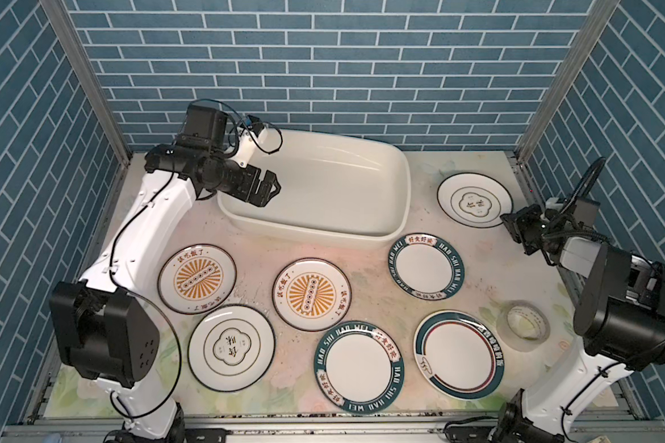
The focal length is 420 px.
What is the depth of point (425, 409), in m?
0.809
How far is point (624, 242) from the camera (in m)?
0.876
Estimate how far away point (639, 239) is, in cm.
84.0
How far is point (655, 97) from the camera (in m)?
0.801
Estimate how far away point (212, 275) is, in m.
0.977
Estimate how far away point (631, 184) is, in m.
0.854
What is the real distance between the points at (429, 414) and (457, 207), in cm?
47.1
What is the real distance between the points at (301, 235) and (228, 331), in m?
0.262
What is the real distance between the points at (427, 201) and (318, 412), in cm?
60.7
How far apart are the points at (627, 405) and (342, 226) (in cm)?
68.6
